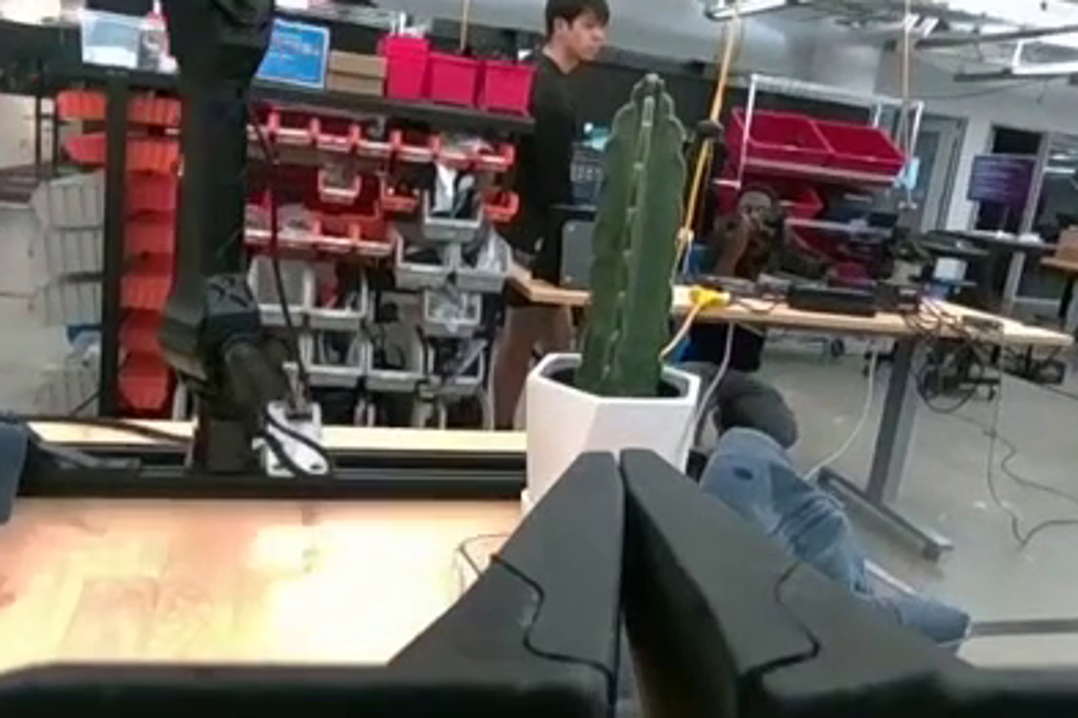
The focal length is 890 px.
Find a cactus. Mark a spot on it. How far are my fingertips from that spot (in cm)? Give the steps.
Where the fingertips would meet: at (610, 485), depth ≈ 10.9 cm
Cactus: at (645, 149), depth ≈ 66.0 cm
Forward = object depth - fingertip depth = 66.0 - 10.9 = 55.1 cm
Right of the fingertips ≈ 8.0 cm
Down from the fingertips ≈ -15.6 cm
Straight-line distance = √(forward² + right² + down²) = √(55.1² + 8.0² + (-15.6)²) = 57.8 cm
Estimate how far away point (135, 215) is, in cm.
245.1
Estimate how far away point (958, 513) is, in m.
3.37
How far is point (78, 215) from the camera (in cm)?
251.9
